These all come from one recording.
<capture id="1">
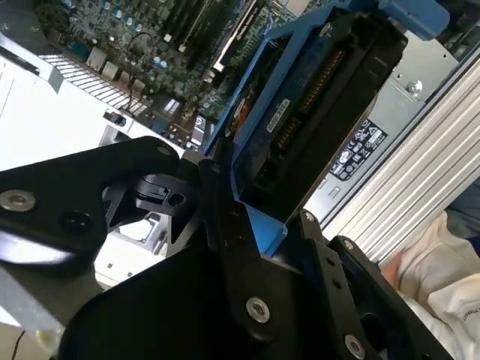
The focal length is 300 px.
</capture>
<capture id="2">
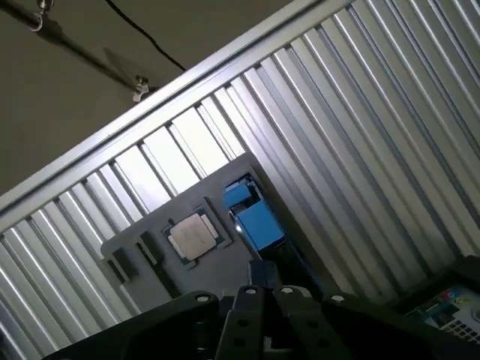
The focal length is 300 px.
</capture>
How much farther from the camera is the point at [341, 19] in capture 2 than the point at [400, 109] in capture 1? 4.3 cm
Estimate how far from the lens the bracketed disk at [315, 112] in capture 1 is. 10.6 cm
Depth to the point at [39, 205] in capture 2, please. 33.7 cm
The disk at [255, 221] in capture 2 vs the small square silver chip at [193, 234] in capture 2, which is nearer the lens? The disk
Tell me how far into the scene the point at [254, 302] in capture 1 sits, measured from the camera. 6.6 cm
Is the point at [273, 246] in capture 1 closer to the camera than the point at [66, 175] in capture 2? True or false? True
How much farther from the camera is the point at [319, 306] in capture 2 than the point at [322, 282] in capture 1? 2.8 cm
